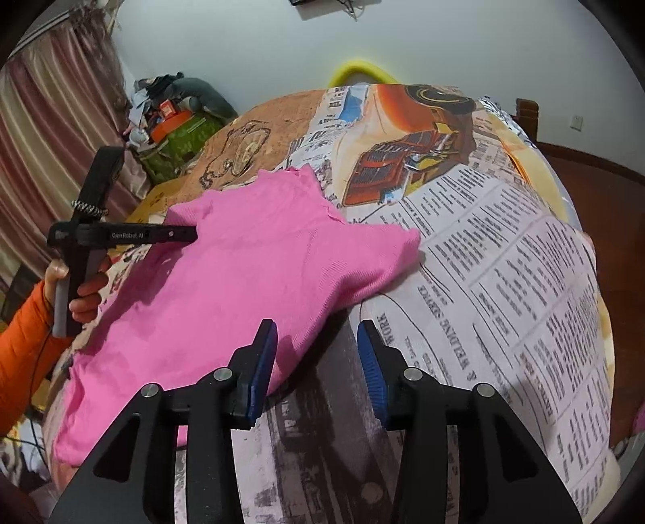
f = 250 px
The estimated depth of point x=314, y=477 from the camera is 10.1 centimeters.
Along the camera's viewing axis, point x=410, y=198 is 18.0 centimeters out.
Measured from the camera, point x=152, y=116 is 126.5 centimeters away.
Relative to the camera, point x=261, y=376 sits at a depth of 7.9 centimeters.
distance from point x=314, y=477 to point x=282, y=366 is roughly 6.9 centimeters
From the viewpoint of this photo, point x=514, y=281 is 10.2 centimeters away.
Point x=410, y=198 and point x=261, y=376 are 16.5 centimeters apart.
